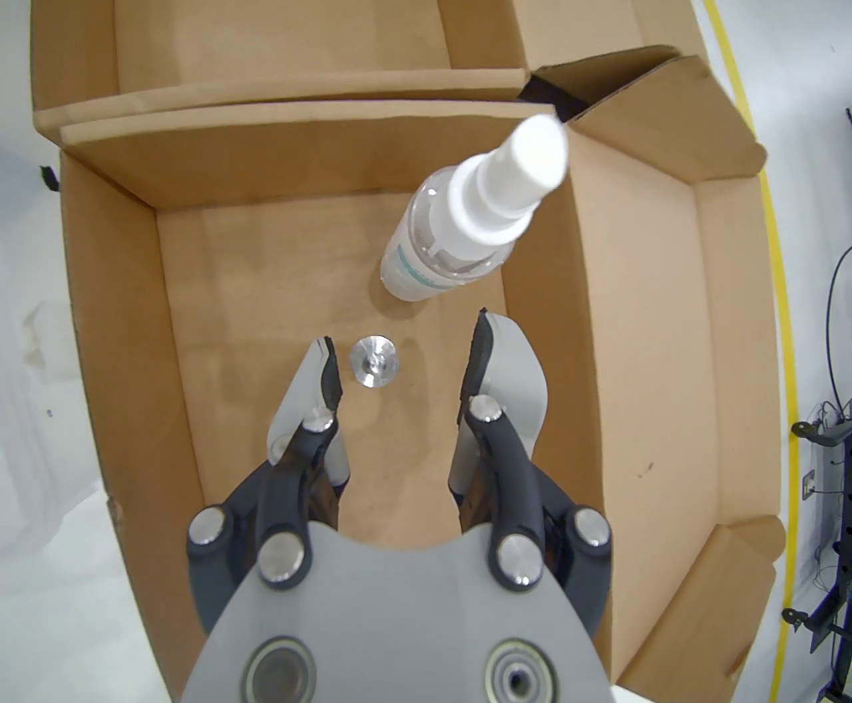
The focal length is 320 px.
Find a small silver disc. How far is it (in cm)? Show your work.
Position in the image: (373, 361)
Opposite edges: (366, 336), (383, 386)
Span in pixels = √((383 − 366)² + (386 − 336)²) = 53 px
True span ≈ 3.3 cm
Depth = focal length × true span / span in pixels = 320 × 3.3 / 53 = 19.9 cm
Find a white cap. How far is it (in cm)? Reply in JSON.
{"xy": [459, 232], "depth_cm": 9.2}
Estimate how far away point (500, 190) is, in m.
0.07
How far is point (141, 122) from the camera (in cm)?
11.4
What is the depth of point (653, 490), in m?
0.19
